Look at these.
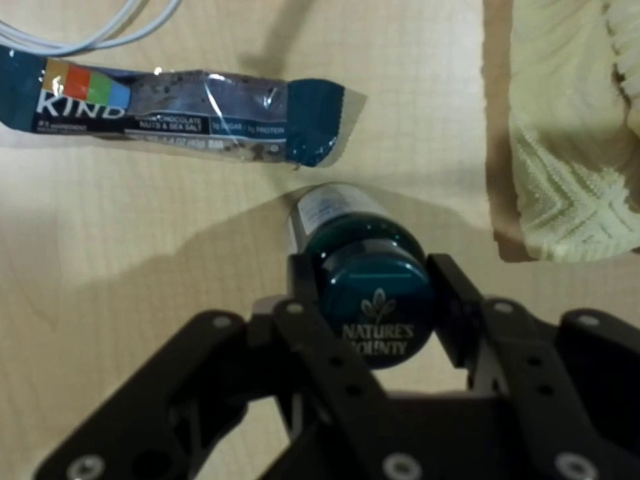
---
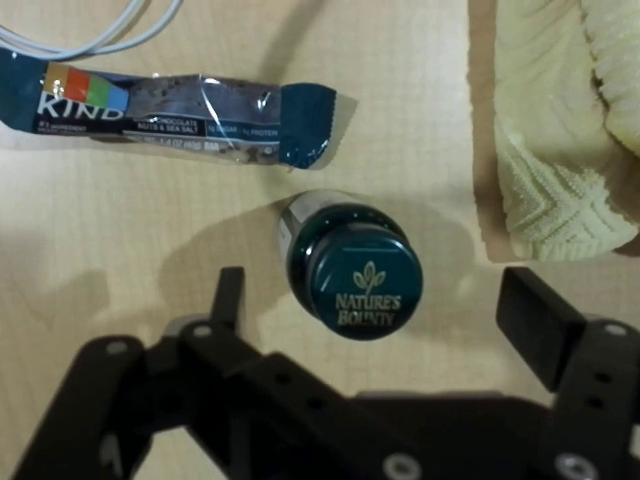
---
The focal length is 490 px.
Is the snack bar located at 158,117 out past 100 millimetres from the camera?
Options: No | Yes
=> Yes
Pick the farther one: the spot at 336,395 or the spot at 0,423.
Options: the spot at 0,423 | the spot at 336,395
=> the spot at 0,423
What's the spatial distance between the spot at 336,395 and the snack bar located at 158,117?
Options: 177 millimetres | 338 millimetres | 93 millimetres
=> 177 millimetres
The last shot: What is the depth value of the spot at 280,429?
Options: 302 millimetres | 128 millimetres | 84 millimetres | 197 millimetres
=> 84 millimetres
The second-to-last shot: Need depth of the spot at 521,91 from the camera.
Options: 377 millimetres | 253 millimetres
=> 253 millimetres
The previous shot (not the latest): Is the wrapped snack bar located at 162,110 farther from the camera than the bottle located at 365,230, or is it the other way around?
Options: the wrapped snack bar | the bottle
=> the wrapped snack bar
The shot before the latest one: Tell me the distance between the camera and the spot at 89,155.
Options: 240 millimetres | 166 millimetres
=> 240 millimetres
